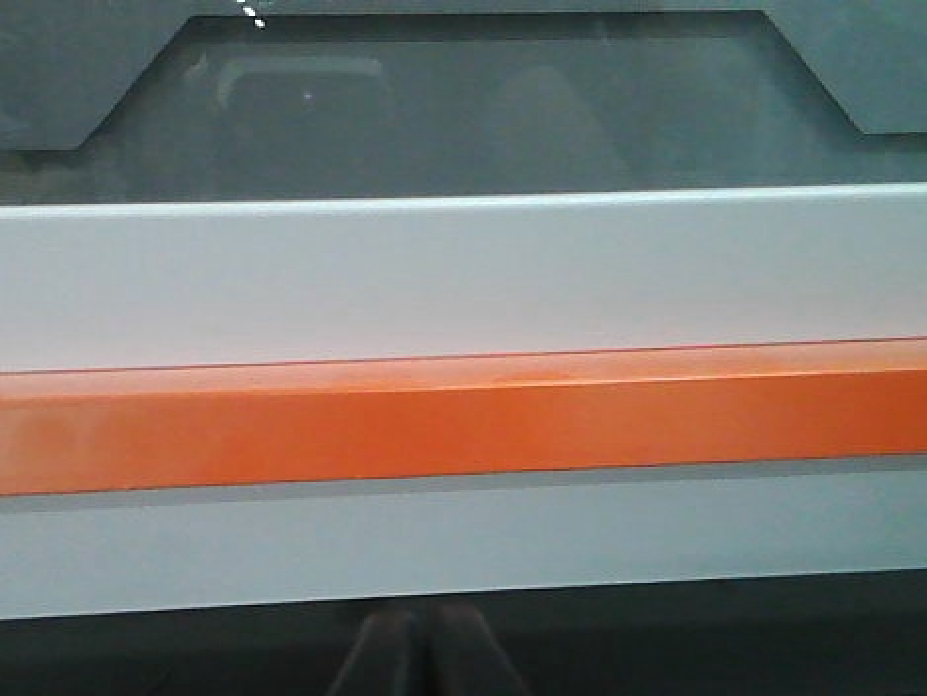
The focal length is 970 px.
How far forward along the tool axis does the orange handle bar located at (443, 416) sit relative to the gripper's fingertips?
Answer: I'd say 9.7 centimeters.
